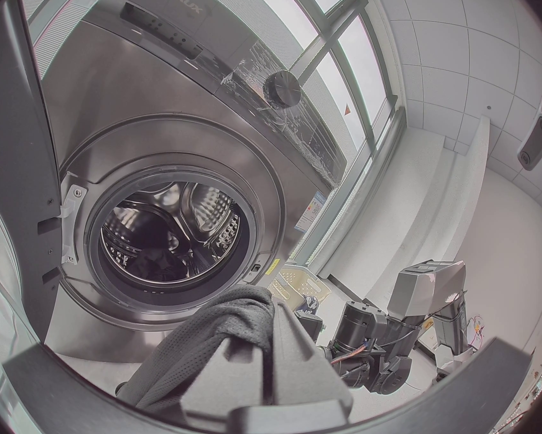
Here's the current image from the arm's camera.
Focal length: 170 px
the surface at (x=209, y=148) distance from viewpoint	21.8 centimeters
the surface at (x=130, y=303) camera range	23.8 centimeters
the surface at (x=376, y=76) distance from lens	139.7 centimeters
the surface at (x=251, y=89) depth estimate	19.1 centimeters
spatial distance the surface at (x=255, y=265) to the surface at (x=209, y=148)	29.1 centimeters
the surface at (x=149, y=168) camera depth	17.9 centimeters
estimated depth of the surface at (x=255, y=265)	40.3 centimeters
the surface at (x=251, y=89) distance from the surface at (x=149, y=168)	17.3 centimeters
